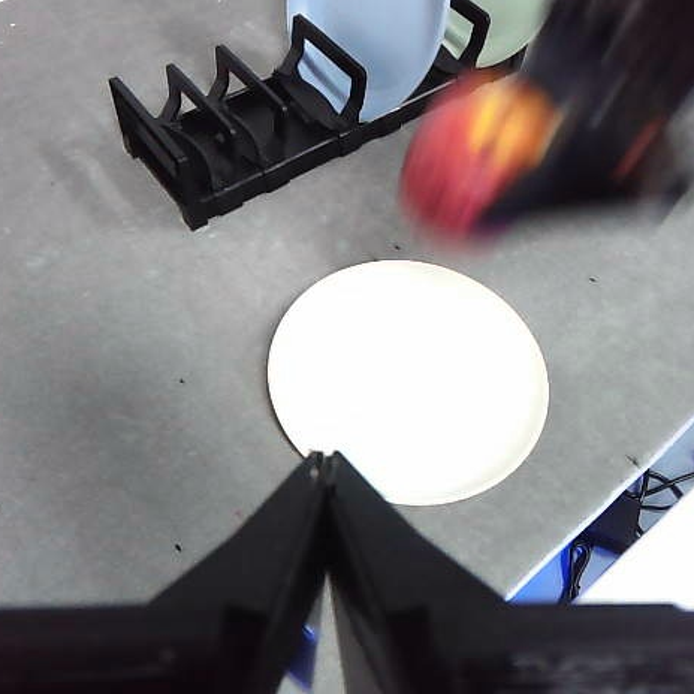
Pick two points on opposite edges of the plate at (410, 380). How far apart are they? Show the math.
Physical size ≈ 20.7 cm
Opposite edges: (285, 313), (535, 446)
Size in the image = √((535 - 285)² + (446 - 313)²) = 283 px
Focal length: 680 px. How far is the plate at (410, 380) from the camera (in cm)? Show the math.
Distance from the camera = focal length × physical size / size in the image = 680 × 20.7 / 283 = 49.7 cm
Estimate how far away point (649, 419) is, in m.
0.502
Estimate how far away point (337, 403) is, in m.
0.490
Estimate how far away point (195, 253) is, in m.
0.570
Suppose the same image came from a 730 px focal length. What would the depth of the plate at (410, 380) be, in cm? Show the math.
Distance from the camera = focal length × physical size / size in the image = 730 × 20.7 / 283 = 53.4 cm
